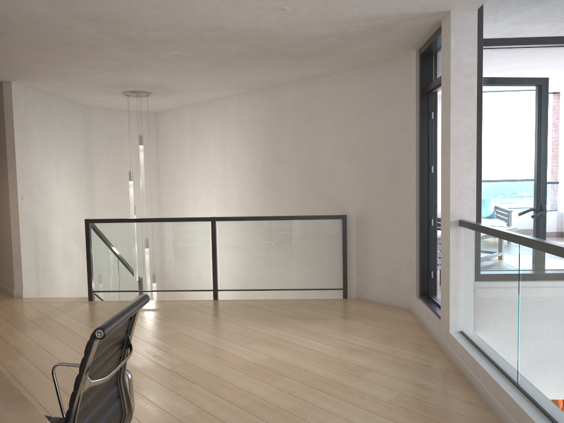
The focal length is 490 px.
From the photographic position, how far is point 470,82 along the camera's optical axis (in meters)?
3.75

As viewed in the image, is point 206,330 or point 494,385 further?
point 206,330

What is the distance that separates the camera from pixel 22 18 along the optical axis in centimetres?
371

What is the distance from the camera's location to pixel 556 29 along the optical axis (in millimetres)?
3857

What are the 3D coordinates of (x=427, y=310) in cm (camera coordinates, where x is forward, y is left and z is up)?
(456, -136, -93)

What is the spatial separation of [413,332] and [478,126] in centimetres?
194

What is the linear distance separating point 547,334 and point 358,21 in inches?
106

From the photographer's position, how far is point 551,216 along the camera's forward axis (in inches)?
156

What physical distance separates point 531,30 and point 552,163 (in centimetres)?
107

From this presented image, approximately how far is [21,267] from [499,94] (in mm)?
5757

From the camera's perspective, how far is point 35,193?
6504 millimetres

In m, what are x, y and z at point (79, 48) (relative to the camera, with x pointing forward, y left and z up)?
(4.57, 1.90, 1.53)

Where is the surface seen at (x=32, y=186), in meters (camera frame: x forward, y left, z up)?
(6.44, 3.29, 0.33)

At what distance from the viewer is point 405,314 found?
5106 millimetres

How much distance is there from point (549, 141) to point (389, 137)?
1.75 meters

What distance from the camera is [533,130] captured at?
392cm

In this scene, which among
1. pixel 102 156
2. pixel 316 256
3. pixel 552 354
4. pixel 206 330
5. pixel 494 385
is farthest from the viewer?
pixel 102 156

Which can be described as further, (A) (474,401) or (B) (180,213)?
(B) (180,213)

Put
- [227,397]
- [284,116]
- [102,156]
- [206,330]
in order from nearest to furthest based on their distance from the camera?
[227,397], [206,330], [284,116], [102,156]

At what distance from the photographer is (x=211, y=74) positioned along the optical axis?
19.0 feet

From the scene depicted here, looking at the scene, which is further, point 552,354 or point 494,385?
point 494,385

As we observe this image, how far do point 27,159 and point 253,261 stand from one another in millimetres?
3249

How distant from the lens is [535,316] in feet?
8.66
